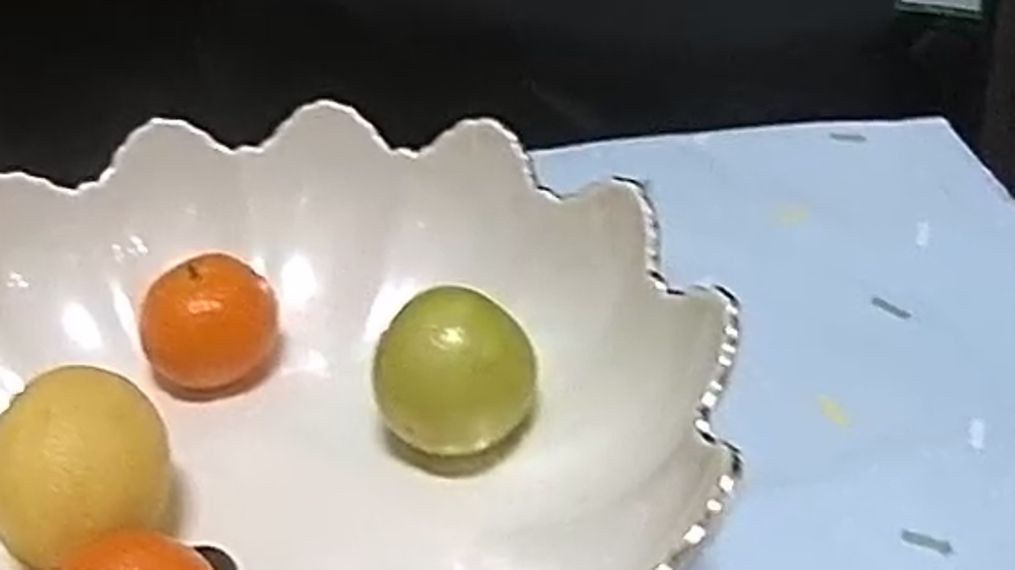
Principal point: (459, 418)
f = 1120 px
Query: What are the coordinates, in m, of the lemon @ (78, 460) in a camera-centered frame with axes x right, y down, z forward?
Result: (-0.096, 0.006, 0.277)
